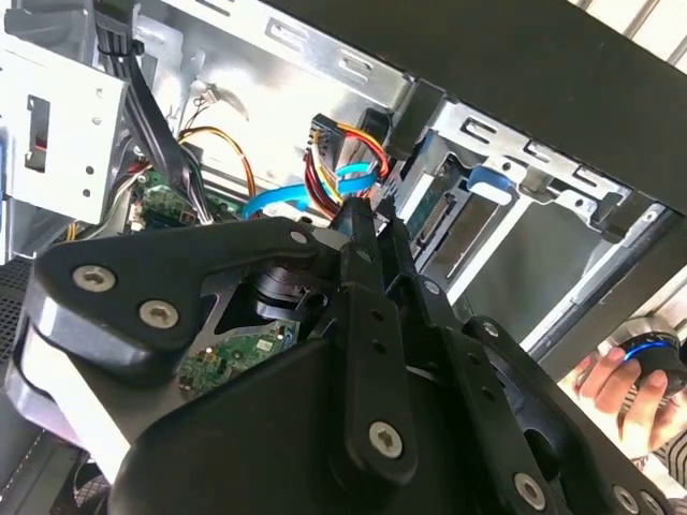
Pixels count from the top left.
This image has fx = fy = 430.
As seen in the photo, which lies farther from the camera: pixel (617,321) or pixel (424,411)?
pixel (617,321)
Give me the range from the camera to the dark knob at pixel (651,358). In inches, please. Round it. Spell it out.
fifteen inches
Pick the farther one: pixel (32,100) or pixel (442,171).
pixel (442,171)
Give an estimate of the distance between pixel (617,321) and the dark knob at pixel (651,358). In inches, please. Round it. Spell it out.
eleven inches
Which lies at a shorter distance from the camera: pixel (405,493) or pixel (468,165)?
pixel (405,493)
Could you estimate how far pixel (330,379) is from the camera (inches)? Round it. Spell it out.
three inches
